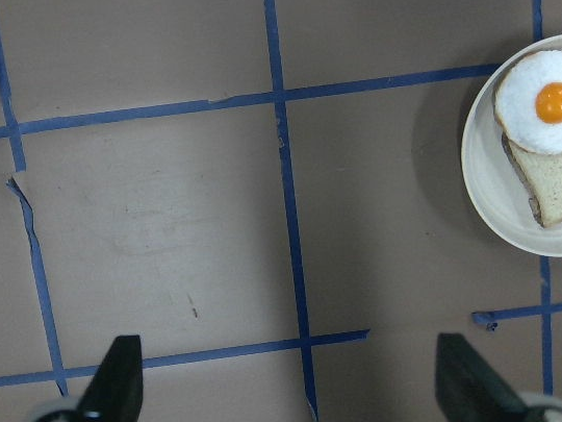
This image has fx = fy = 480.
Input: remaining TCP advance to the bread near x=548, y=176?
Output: 282 millimeters
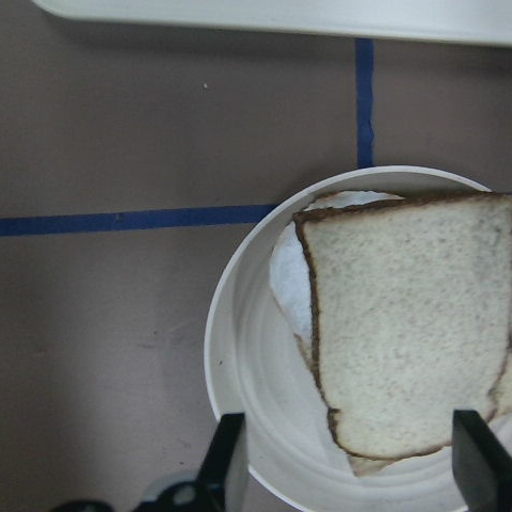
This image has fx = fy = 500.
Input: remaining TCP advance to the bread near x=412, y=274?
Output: 82 millimeters
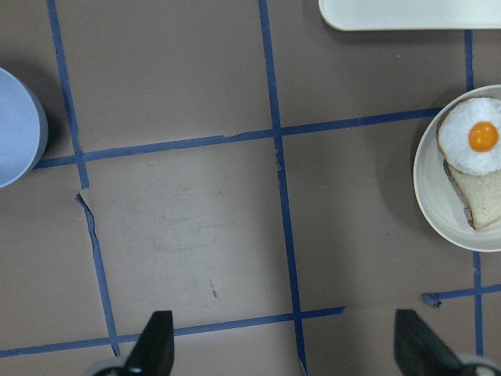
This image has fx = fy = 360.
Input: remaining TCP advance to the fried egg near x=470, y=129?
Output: 273 millimeters
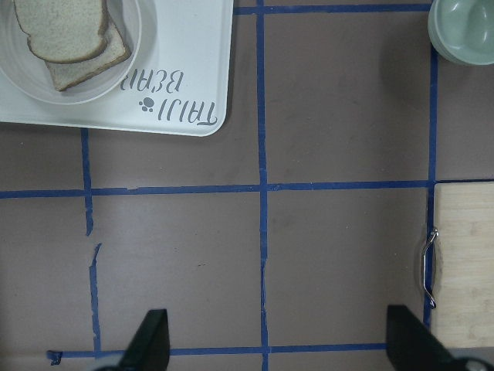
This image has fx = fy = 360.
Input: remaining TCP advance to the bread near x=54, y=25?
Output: 300 millimeters
